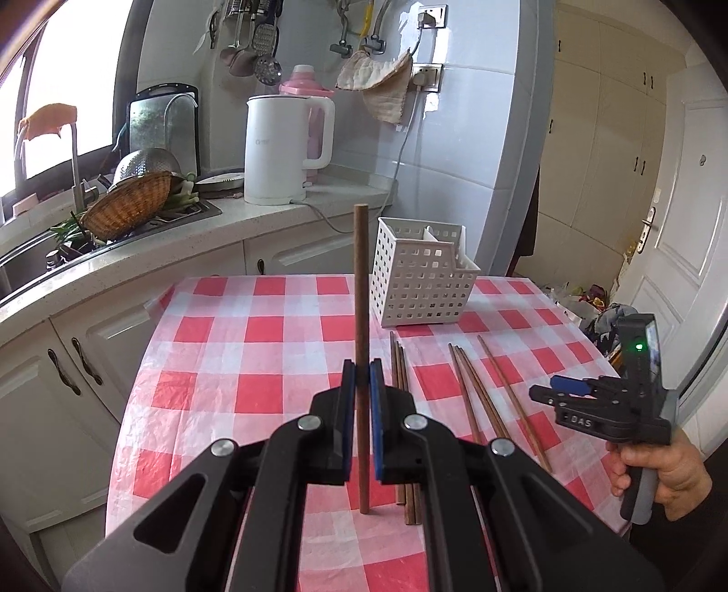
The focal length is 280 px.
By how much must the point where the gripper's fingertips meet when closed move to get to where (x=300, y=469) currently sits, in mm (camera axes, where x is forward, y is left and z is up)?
(-72, 15, -7)

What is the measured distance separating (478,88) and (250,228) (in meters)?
0.63

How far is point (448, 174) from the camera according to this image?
0.66 metres

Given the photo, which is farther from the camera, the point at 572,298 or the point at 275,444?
the point at 572,298

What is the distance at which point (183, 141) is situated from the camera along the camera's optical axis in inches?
27.02

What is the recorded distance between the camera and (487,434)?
0.938 ft

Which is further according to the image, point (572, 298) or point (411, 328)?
point (572, 298)

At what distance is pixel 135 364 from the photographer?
44.6 cm

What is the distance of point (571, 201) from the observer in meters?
1.71

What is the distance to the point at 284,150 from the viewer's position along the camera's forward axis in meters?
0.52

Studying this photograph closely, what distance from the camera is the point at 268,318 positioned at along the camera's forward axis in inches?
16.42

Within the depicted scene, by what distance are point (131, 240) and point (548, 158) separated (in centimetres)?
255.9

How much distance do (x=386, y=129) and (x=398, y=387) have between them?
2.377 ft

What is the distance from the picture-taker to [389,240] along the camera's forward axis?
37.3cm

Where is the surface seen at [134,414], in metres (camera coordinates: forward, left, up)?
(0.231, 0.273, -0.137)

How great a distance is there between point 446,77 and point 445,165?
0.25 m

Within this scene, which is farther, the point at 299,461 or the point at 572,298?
the point at 572,298

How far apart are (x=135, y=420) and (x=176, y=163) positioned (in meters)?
0.61

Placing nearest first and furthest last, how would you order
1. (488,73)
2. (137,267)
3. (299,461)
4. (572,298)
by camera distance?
1. (299,461)
2. (137,267)
3. (488,73)
4. (572,298)

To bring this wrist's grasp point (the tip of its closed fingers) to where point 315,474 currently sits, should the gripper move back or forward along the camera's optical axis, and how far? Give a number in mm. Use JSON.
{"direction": "back", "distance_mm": 67}

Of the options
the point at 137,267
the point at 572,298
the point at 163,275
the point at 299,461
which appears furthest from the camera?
the point at 572,298

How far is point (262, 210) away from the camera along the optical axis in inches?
21.60

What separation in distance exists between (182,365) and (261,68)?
2.670 ft

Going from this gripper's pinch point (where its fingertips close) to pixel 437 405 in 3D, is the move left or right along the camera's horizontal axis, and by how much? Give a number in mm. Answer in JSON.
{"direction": "right", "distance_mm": 92}

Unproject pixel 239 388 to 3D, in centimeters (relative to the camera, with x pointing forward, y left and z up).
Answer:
(30.3, 14.8, -10.6)

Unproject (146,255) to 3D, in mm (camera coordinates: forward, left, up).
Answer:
(372, 370, 76)

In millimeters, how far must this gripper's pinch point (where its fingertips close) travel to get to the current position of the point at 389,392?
36
